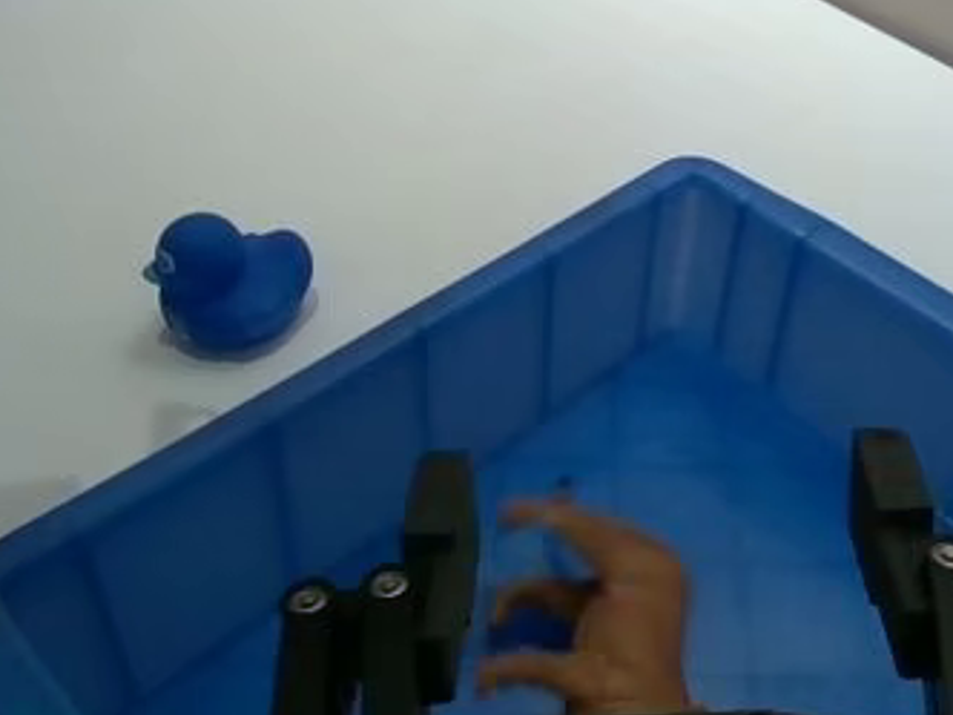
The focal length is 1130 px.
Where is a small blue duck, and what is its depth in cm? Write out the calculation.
Position in the image: (228, 282)
Edges: (144, 268), (301, 303)
Apparent size = √((301 - 144)² + (303 - 268)²) = 161 px
Real size ≈ 5.1 cm
Distance from the camera = focal length · real size / apparent size = 1130 · 5.1 / 161 = 35.8 cm
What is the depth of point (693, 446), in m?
0.362
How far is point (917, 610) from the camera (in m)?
0.144
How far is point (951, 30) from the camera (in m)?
0.577
